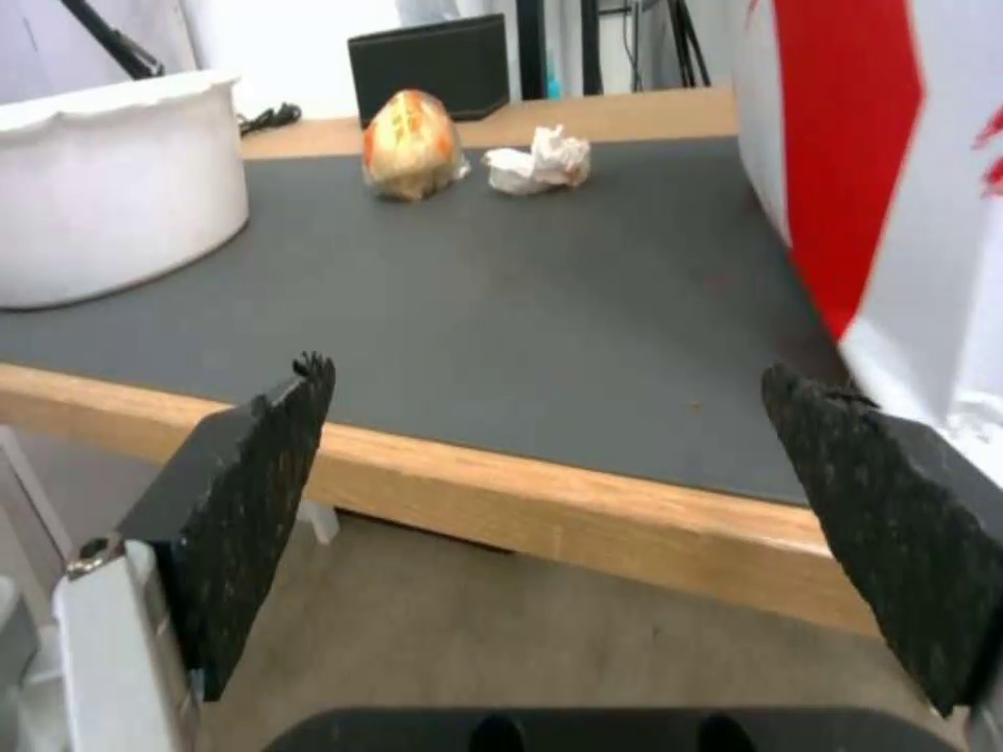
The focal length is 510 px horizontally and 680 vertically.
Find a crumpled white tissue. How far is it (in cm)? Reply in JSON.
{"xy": [537, 160], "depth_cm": 38.3}
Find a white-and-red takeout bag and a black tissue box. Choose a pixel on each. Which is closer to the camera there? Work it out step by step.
White-and-red takeout bag: pixel (888, 177), depth ≈ 14.5 cm
Black tissue box: pixel (428, 64), depth ≈ 68.7 cm
Comparison: 14.5 < 68.7
Closer: white-and-red takeout bag
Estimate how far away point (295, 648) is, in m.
1.058
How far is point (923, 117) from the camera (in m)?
0.133
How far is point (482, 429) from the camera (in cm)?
20.0
